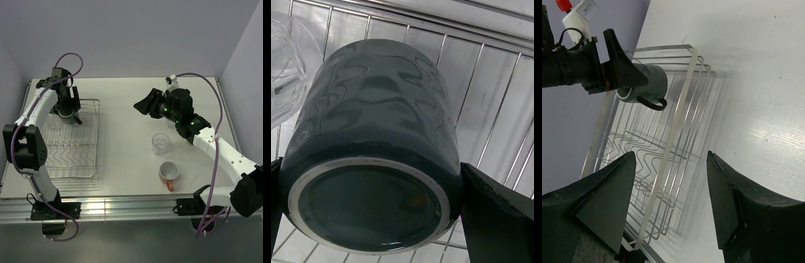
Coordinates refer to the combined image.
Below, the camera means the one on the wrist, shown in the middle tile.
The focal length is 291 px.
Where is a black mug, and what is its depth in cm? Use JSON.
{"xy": [372, 117], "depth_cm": 11.3}
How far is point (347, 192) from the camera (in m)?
0.118
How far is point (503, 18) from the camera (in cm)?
23.8
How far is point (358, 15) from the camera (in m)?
0.241
